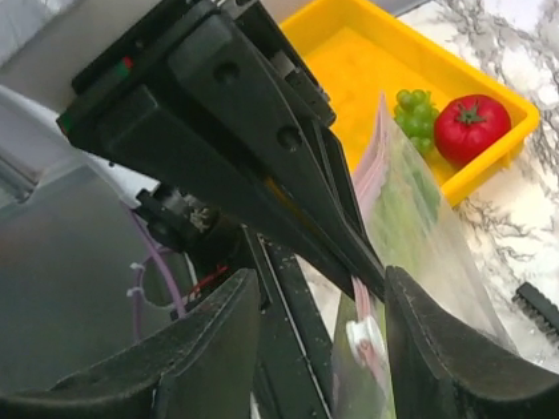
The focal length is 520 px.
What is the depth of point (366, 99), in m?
0.686
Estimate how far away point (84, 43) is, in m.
0.148
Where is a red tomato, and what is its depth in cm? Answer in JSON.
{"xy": [473, 123], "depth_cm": 54.1}
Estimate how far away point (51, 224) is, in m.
0.718
